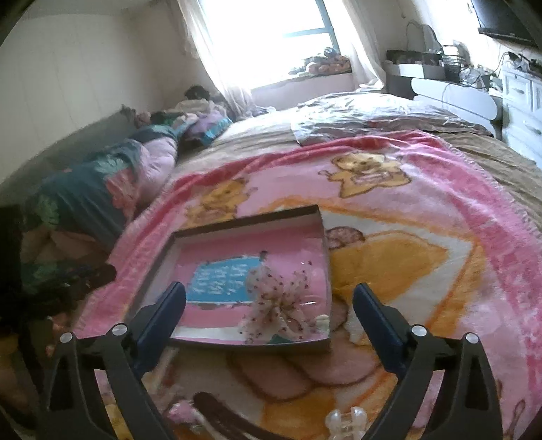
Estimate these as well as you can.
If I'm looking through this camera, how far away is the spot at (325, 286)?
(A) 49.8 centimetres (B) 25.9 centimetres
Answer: B
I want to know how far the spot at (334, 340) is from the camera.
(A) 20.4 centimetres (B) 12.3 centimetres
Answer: A
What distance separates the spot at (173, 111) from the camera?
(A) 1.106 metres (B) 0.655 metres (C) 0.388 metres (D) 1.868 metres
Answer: D
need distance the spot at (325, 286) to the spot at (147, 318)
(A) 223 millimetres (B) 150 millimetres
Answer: A
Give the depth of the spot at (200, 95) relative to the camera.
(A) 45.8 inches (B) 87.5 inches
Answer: B
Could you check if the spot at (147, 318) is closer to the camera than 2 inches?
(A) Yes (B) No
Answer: B
